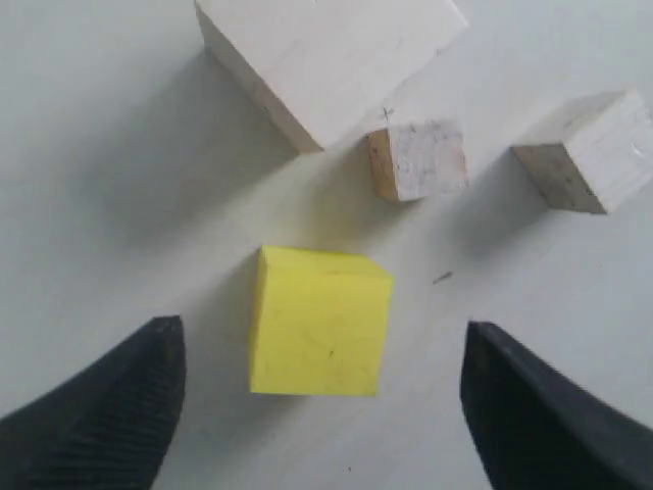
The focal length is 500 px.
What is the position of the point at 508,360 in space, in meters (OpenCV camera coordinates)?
(0.035, 0.026, 0.097)

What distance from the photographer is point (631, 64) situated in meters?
0.30

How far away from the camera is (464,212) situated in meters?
0.30

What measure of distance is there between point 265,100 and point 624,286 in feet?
0.84

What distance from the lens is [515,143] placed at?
0.979ft

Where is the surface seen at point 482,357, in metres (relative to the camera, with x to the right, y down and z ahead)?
(0.033, 0.029, 0.108)

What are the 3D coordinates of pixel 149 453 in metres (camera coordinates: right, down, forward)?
(-0.034, 0.045, 0.099)

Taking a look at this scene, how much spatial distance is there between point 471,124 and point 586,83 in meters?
0.07

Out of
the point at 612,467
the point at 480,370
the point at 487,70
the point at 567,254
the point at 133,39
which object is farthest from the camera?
the point at 567,254

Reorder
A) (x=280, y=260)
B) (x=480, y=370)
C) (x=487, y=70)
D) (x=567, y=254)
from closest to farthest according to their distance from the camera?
(x=480, y=370), (x=280, y=260), (x=487, y=70), (x=567, y=254)

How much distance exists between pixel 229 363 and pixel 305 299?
88 millimetres

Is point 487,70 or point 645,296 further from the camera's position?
point 645,296

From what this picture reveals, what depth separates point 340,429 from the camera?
30.1cm

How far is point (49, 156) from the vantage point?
25.5cm

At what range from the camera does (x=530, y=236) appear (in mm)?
307

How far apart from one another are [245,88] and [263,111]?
15mm

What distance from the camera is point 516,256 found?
1.007ft

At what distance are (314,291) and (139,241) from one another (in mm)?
106

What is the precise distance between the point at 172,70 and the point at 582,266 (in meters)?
0.27

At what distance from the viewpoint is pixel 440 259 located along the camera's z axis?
299 mm

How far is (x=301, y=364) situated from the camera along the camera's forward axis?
0.742 ft

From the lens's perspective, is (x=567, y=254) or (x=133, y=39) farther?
(x=567, y=254)

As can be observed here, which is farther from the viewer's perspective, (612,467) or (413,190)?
(413,190)
